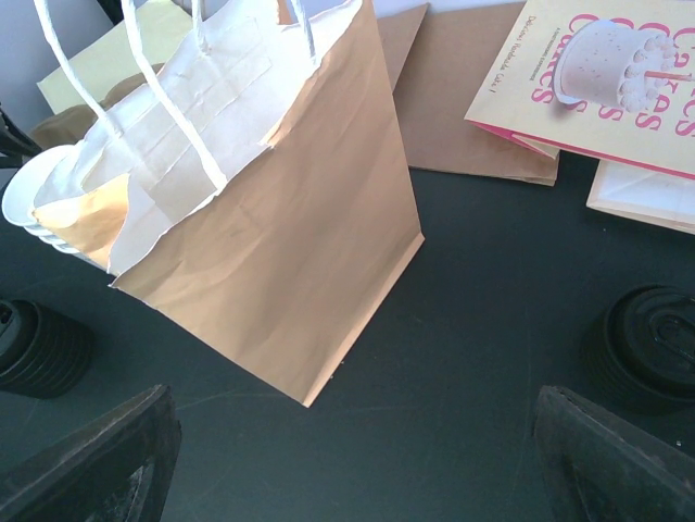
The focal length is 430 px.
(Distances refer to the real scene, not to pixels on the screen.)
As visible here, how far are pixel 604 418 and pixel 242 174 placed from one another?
16.5 cm

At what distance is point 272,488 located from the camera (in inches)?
14.58

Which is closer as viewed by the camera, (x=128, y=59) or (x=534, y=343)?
(x=534, y=343)

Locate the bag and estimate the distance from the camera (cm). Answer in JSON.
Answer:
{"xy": [293, 239], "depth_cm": 26.1}

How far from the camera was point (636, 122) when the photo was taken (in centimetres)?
41.6

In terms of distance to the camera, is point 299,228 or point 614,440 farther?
point 299,228

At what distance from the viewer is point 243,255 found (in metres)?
0.229

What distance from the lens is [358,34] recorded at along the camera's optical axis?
0.230m

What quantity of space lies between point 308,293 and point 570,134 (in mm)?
323

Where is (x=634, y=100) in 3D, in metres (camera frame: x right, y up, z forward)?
(0.295, 0.163, 0.424)

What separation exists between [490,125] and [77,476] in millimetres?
487

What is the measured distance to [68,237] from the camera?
22.3 centimetres

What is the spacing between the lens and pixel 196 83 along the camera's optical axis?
0.845ft

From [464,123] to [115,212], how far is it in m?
0.410

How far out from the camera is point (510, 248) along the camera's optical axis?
429 millimetres

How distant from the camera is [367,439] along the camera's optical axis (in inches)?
14.68

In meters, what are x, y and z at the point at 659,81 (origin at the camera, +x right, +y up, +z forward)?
(0.320, 0.183, 0.425)

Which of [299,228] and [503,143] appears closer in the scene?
[299,228]
